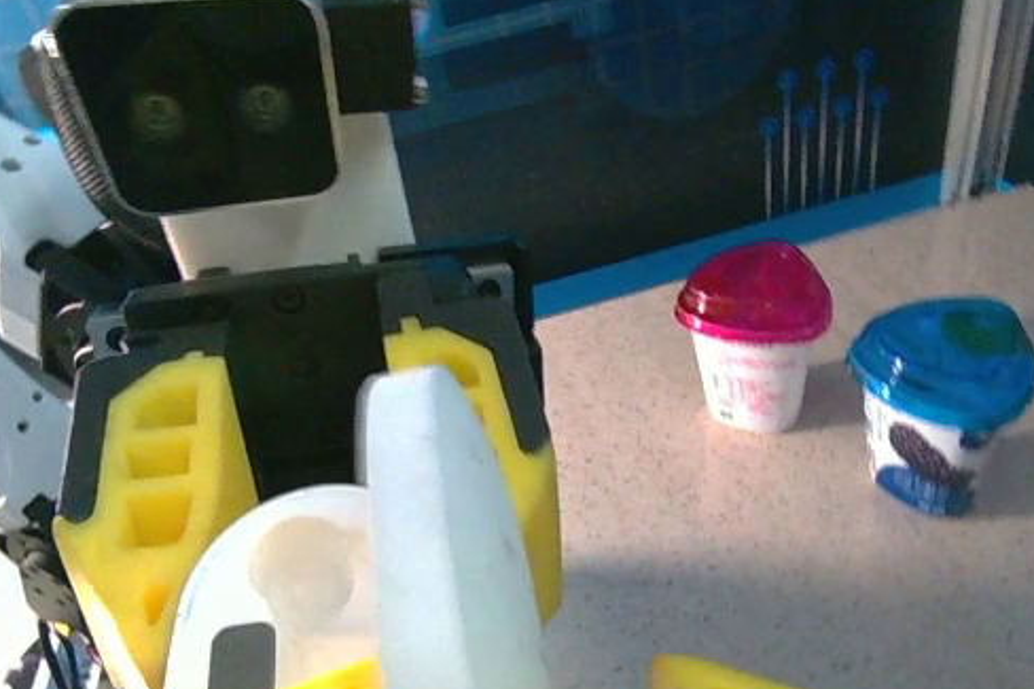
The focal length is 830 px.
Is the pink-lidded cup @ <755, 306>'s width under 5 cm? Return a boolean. false
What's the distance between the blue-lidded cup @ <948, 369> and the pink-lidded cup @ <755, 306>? It comes to 12.1 cm.
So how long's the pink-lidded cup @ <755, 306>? Around 12.7 cm long.
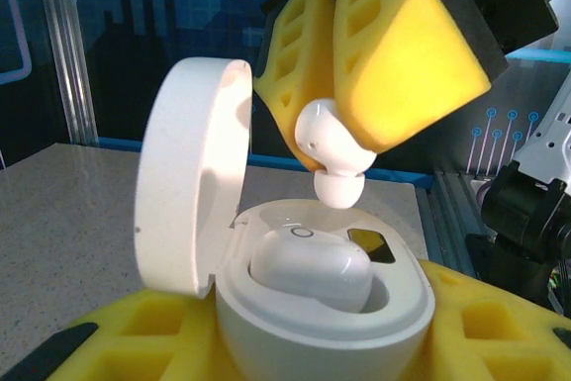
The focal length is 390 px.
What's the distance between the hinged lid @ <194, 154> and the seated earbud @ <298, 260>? It comes to 2.8 cm.
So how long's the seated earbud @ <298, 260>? Around 2.2 cm long.
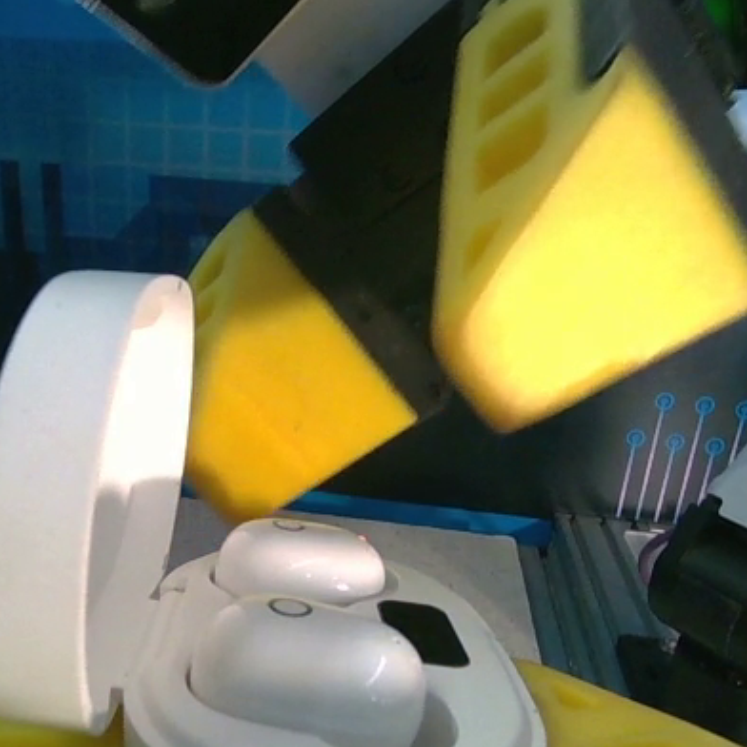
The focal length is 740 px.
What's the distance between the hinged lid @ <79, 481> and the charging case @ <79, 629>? It comes to 1.1 cm.
